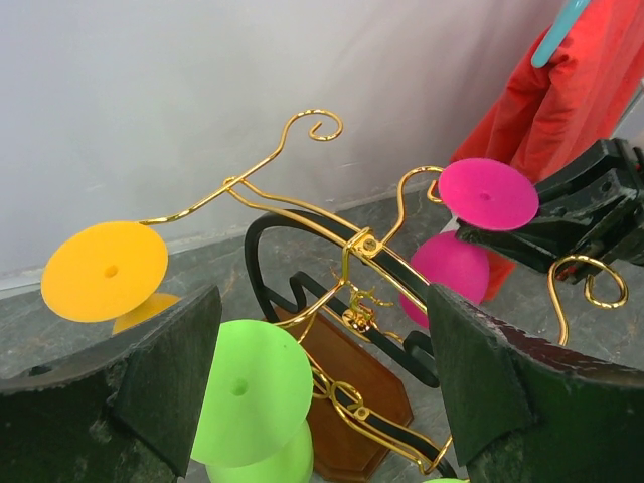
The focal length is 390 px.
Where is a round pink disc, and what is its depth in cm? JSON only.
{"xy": [484, 190], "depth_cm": 30.0}
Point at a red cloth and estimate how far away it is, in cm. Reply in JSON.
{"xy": [553, 110], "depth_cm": 31.1}
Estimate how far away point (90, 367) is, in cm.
7.5
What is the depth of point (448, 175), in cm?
31.0
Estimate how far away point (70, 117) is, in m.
0.40
